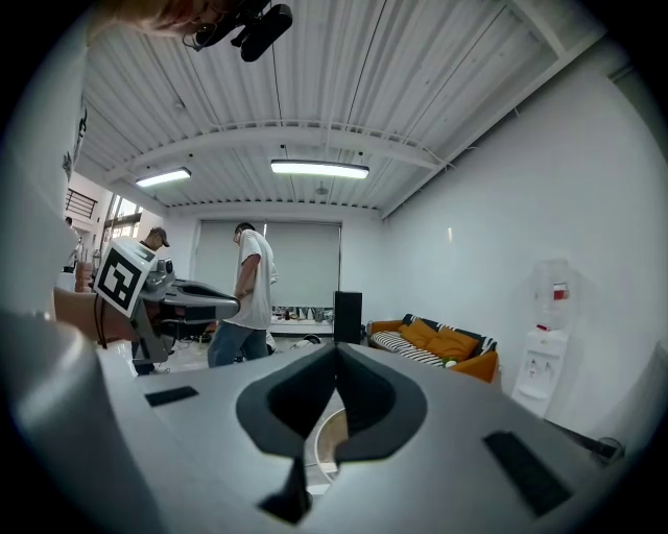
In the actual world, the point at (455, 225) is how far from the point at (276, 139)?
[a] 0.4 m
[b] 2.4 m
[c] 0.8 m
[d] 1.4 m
b
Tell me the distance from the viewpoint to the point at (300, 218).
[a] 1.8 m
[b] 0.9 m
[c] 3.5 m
c
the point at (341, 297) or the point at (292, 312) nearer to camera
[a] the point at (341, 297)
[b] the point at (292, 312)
a
